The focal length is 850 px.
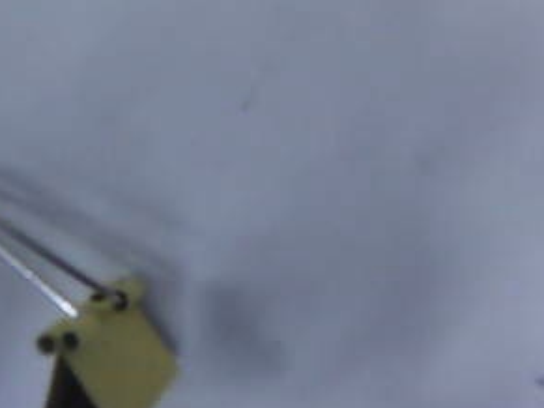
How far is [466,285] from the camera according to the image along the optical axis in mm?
130

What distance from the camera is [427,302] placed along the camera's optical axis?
0.130 meters

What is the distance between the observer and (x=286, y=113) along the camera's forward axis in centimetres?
12.3

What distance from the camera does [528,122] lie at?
12.7 cm

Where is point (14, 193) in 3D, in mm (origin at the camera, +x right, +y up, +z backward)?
(-38, 1, -121)

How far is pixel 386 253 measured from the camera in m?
0.128

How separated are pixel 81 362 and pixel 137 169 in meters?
0.032

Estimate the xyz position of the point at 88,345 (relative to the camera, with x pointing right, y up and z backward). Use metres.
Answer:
(-0.023, -0.018, -0.106)

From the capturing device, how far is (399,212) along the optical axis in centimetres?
12.8

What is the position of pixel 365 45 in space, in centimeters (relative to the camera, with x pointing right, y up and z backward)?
(1.3, 2.3, -12.3)

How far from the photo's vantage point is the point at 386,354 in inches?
5.16

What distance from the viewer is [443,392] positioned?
13.3cm

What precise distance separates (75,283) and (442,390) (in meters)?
0.057

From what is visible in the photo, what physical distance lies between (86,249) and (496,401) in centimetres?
6.5

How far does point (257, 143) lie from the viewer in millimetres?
124

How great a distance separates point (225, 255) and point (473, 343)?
0.039 meters

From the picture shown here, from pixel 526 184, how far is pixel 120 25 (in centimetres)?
6.3
